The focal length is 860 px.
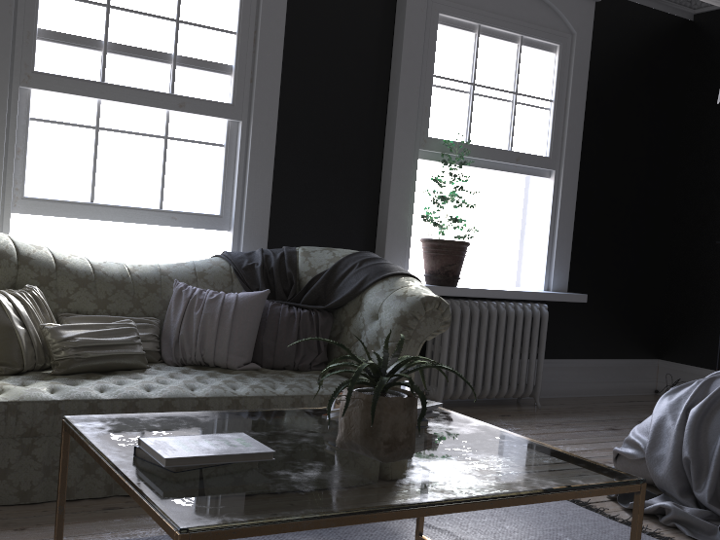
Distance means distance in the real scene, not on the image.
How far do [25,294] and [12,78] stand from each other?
1.40m

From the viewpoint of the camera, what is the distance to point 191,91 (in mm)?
5441

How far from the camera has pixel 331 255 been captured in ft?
16.8

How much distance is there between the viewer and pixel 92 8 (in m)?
5.10

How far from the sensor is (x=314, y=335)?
483cm

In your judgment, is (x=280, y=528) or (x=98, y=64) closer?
(x=280, y=528)

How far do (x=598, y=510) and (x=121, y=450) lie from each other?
2.60 m

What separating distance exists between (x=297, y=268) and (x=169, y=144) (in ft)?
3.87

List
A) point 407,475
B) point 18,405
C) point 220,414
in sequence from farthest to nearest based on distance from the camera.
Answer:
1. point 18,405
2. point 220,414
3. point 407,475

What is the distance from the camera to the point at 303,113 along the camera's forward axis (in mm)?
5950

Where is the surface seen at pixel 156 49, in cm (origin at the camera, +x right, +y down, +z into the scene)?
(-125, -135, 531)

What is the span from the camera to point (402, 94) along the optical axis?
6.19 m

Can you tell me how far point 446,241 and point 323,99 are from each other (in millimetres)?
1342

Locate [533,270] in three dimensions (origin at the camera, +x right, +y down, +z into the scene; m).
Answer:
(1.48, 0.01, 7.33)

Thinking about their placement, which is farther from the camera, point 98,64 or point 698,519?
point 98,64

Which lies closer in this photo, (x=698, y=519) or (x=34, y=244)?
(x=698, y=519)

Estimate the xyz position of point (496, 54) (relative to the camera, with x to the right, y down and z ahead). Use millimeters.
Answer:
(1056, -1661, 6681)

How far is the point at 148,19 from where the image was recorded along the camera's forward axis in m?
5.27

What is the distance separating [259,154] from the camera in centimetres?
565

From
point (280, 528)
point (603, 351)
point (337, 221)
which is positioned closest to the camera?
point (280, 528)

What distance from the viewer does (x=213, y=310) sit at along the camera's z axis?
4636mm

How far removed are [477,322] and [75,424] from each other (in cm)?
414

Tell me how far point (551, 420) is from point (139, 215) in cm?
326
